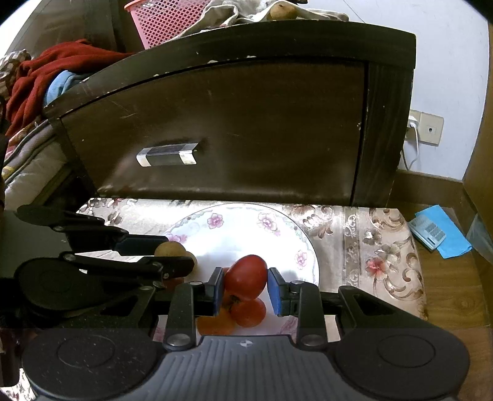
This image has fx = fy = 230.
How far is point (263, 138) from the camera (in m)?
0.23
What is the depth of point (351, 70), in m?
0.15
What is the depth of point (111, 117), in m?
0.25
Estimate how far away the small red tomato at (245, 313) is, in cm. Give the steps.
Real size ≈ 2.9 cm
Endpoints: (230, 316), (266, 310)
Apparent size = √((266 - 230)² + (316 - 310)²) = 36 px
Distance = focal length · real size / apparent size = 230 · 2.9 / 36 = 18.5 cm
